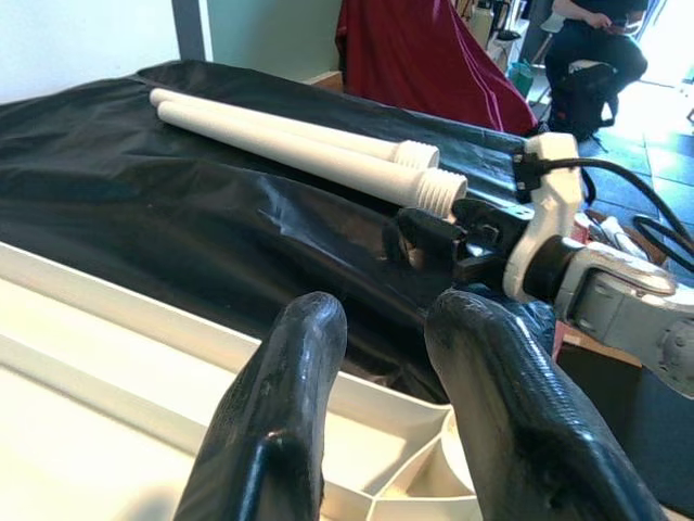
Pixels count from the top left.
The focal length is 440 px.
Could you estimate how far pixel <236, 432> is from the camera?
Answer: 6 centimetres.
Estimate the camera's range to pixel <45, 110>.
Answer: 56 centimetres.
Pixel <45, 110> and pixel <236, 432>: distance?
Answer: 66 centimetres.
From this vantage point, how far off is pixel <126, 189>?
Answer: 40 centimetres.
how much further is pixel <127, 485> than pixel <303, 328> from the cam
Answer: 11 centimetres.
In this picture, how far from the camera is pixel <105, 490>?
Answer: 19 centimetres.
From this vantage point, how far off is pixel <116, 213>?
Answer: 37 centimetres.
